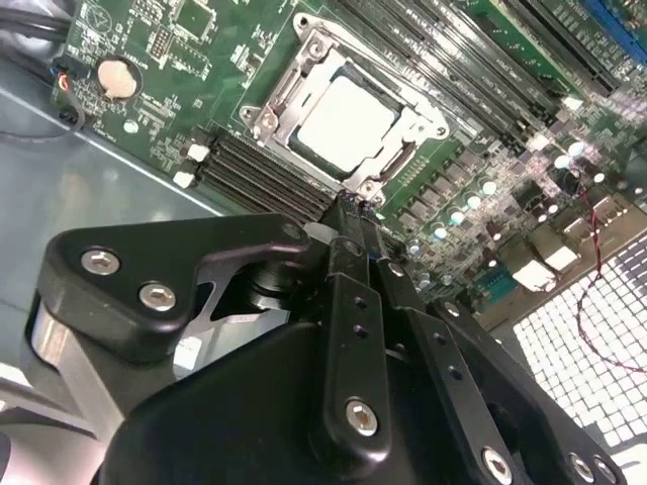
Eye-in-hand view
Length of the straight line joining the closed cpu cover @ (284,90) and pixel (274,113)?
Around 1.4cm, point to point.
Could you check which is nearer to the camera, pixel (78,387) or pixel (576,204)?
Pixel (78,387) sits closer.
camera to the closed cpu cover @ (284,90) distance pls
Depth: 21.0cm.
Check whether the distance from the camera to pixel (218,315) exceeds 17cm. Reply YES or NO.
NO
How far is pixel (412,94) from where the picture was taken?
Maybe 21.3cm.
Pixel (471,42) and pixel (580,279): how much farther off is the second one?
Pixel (580,279) is 4.1cm farther back.
